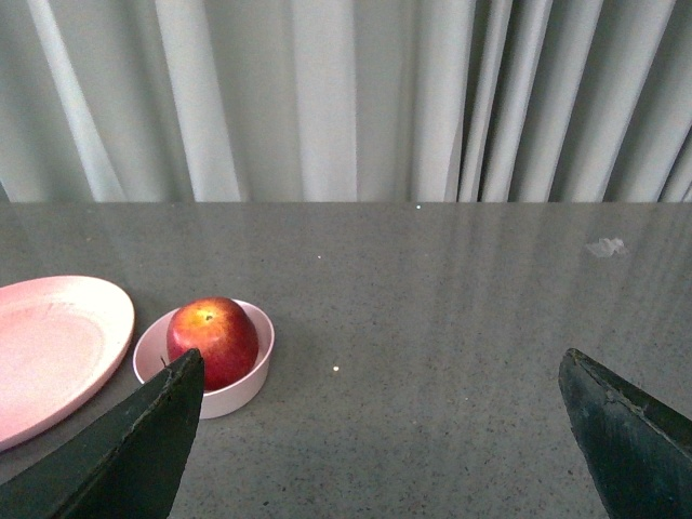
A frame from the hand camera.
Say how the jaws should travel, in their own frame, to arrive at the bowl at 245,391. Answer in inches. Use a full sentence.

The TCP reaches the bowl at 245,391 after a tool-frame translation of 3.7 in to the left, 8.0 in down and 7.2 in forward.

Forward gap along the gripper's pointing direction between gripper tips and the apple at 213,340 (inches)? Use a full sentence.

Along where the gripper points, the separation between its tips and the apple at 213,340 is 7.5 in.

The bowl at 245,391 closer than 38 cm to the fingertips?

yep

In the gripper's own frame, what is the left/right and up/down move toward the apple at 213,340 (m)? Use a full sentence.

To line the gripper up with the apple at 213,340 in its own frame, it should move 0.115 m to the left and 0.155 m down.

